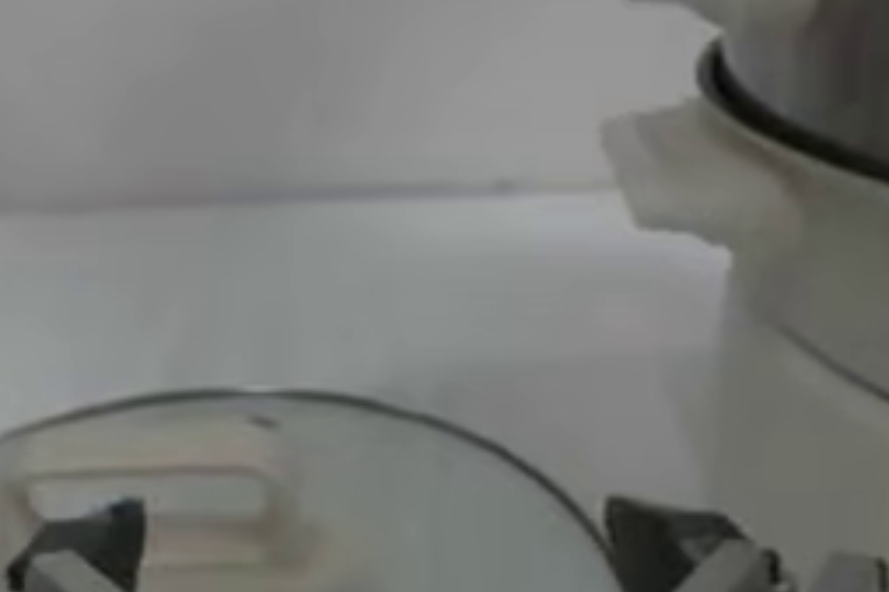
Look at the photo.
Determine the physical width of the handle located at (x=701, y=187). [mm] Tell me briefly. roughly 34 millimetres
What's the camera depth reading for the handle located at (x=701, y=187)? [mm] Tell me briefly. Approximately 306 millimetres.
